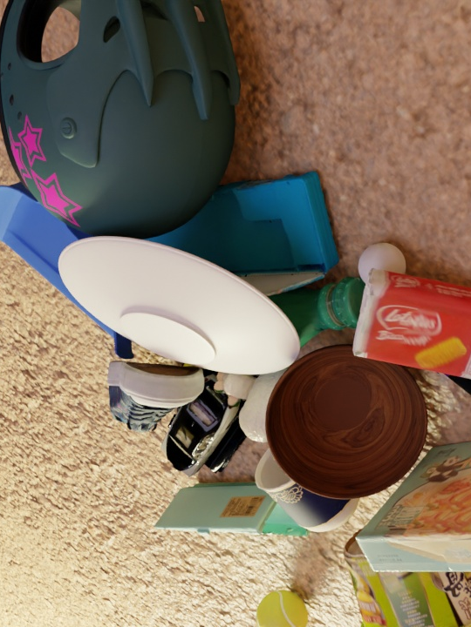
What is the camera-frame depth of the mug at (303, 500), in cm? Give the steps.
Opposite edges: (255, 471), (346, 521)
True size parallel to the image plane ≈ 10.9 cm
Apparent size = √((346 - 255)² + (521 - 471)²) = 104 px
Focal length ≈ 800 px
Distance from the camera = focal length × true size / apparent size = 800 × 10.9 / 104 = 83.8 cm
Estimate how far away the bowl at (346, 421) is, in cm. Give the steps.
Opposite edges: (264, 421), (428, 421)
True size parallel to the image plane ≈ 15.4 cm
Apparent size = 428 - 264 = 164 px
Distance from the camera = focal length × true size / apparent size = 800 × 15.4 / 164 = 75.1 cm
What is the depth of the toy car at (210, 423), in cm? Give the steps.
Opposite edges: (230, 396), (179, 470)
True size parallel to the image plane ≈ 10.4 cm
Apparent size = √((230 - 179)² + (470 - 396)²) = 90 px
Distance from the camera = focal length × true size / apparent size = 800 × 10.4 / 90 = 92.4 cm
